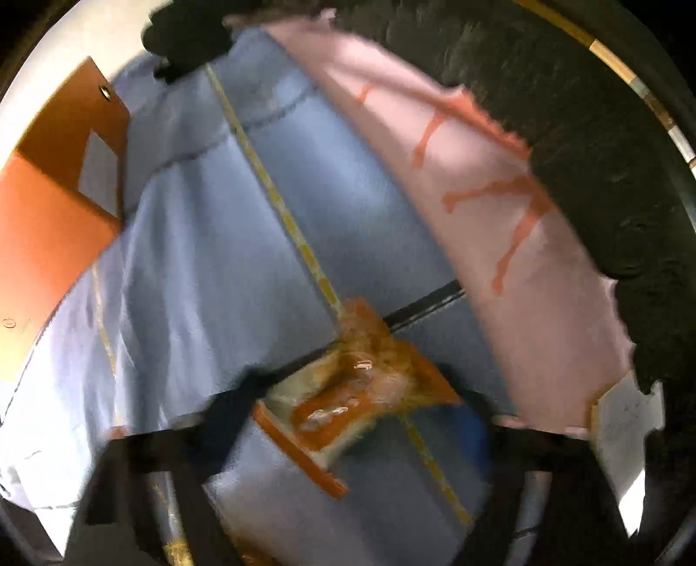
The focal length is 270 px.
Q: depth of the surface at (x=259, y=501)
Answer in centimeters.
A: 9.9 centimeters
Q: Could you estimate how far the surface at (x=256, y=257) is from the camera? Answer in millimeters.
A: 131 millimeters
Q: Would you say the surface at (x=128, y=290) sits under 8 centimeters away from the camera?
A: no
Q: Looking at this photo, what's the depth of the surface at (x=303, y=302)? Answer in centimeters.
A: 12.5 centimeters
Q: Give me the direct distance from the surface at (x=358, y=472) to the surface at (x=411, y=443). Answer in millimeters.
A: 28 millimeters
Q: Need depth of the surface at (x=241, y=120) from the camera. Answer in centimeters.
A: 15.9 centimeters
